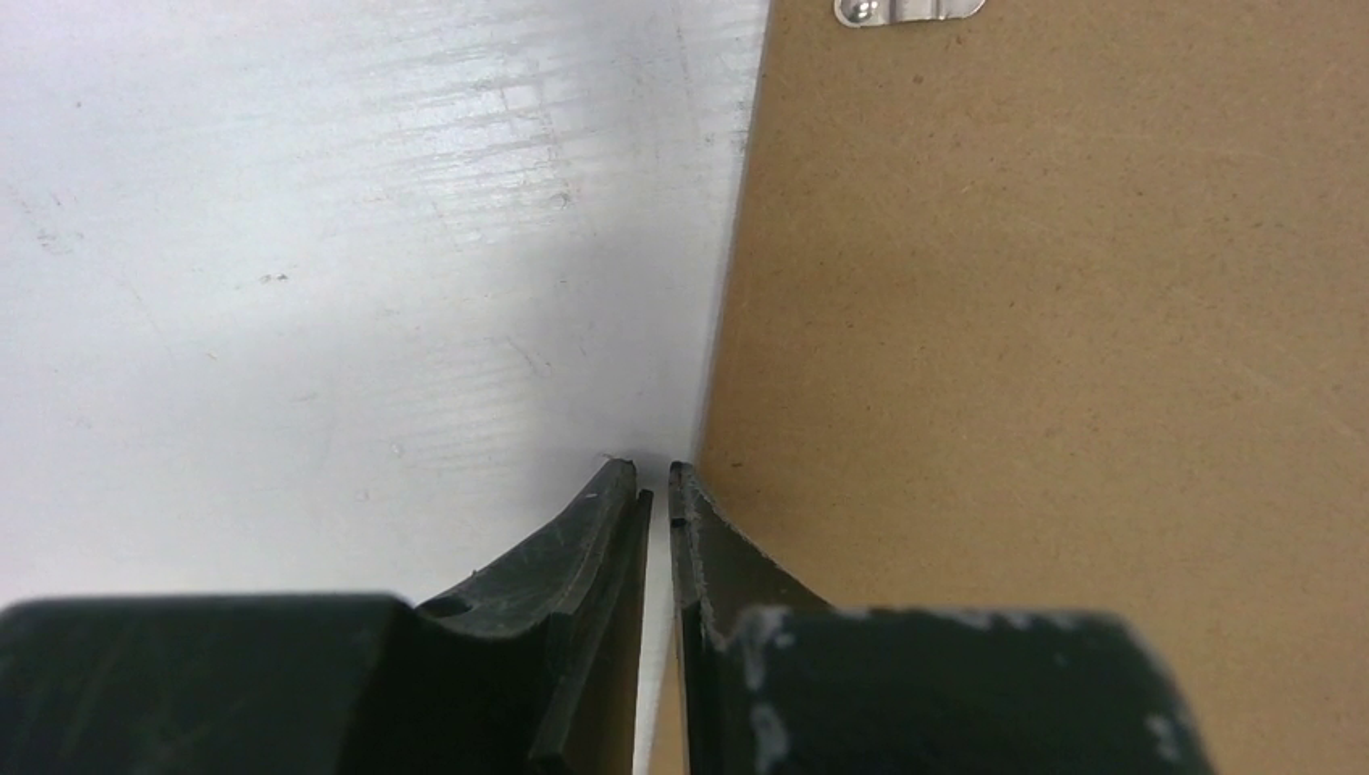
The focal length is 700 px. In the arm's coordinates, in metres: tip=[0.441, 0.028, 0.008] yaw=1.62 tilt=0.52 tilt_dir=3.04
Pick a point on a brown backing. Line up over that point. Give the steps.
Brown backing: at (1038, 415)
Spot straight below the gripper: (656, 475)
Error right in the image ≈ 0.082 m
Error up in the image ≈ 0.013 m
Image right, in the arm's axes = (cos(yaw), sin(yaw)) = (cos(1.62), sin(1.62)) = (-0.049, 0.999)
Image up, in the arm's axes = (-sin(yaw), cos(yaw)) = (-0.999, -0.049)
Move = error right · image right + error up · image up = 0.082 · (-0.049, 0.999) + 0.013 · (-0.999, -0.049) = (-0.017, 0.081) m
New position = tip + move = (0.441, 0.028) + (-0.017, 0.081) = (0.424, 0.109) m
Length of the move = √((-0.017)² + 0.081²) = 0.083 m
Lined up to begin with (within 0.02 m)? 0.083 ≥ 0.02, so no
